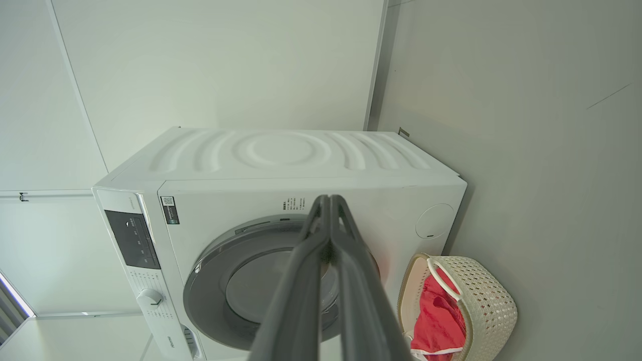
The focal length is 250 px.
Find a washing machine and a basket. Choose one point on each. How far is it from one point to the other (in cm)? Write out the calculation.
Washing machine: pixel (206, 199), depth ≈ 44.6 cm
Basket: pixel (484, 300), depth ≈ 44.2 cm
Difference in the image plane ≈ 53.9 cm
Depth difference = 44.6 - 44.2 = 0.4 cm
Distance = √(difference in the image plane² + depth difference²) = √(53.9² + 0.4²) = 53.9 cm
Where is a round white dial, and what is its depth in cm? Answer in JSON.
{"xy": [150, 299], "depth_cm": 52.8}
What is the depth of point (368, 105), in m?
1.018
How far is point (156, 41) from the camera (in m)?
0.800
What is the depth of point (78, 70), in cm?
79.3
